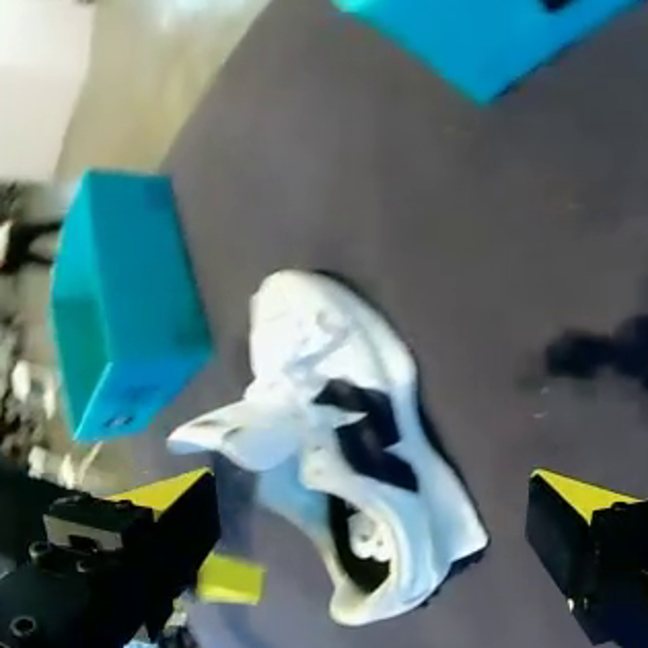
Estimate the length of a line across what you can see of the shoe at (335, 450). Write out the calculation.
Physical size ≈ 14.8 cm
Edge pixels: (273, 510), (416, 373)
Size in the image = √((416 - 273)² + (510 - 373)²) = 198 px
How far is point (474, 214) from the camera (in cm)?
29.4
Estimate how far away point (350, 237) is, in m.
0.36
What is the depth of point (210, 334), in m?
0.52
